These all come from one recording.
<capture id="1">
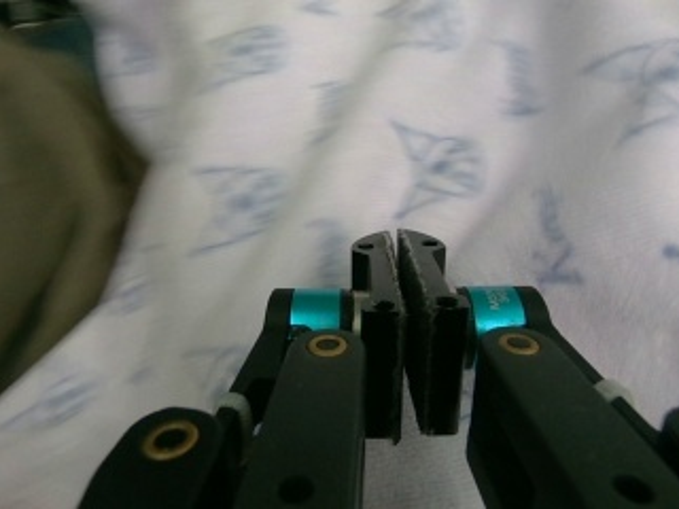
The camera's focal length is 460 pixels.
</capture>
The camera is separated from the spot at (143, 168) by 26 cm.
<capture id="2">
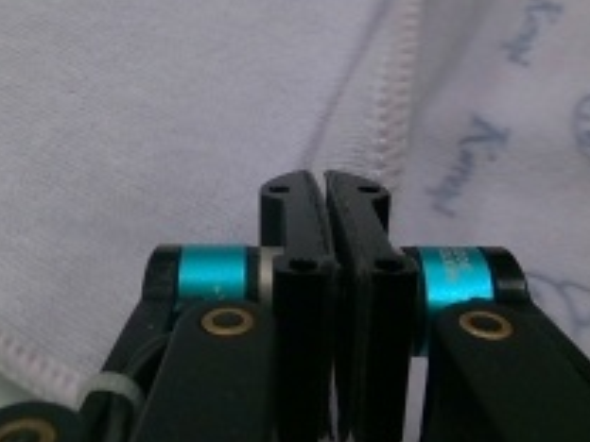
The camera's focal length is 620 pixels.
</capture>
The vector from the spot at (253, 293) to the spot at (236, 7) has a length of 10 cm.
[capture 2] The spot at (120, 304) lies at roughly 11 cm from the camera.
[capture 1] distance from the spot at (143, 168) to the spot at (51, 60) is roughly 9 cm
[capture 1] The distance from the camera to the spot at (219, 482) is 6 cm.
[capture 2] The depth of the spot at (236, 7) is 16 cm.
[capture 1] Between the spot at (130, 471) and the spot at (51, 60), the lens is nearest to the spot at (130, 471).
